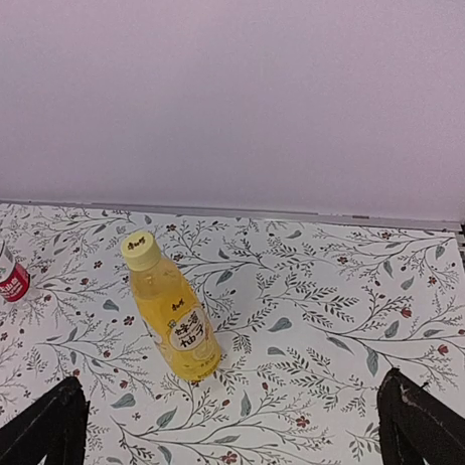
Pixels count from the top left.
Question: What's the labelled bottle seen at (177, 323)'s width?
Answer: ~0.054 m

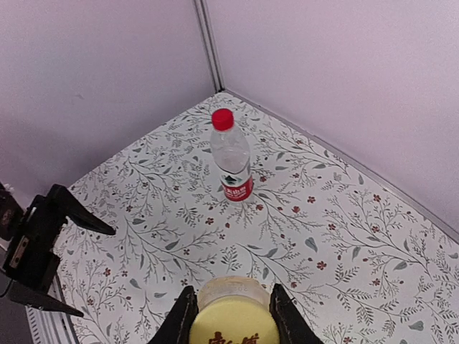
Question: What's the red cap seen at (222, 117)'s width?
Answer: ~0.031 m

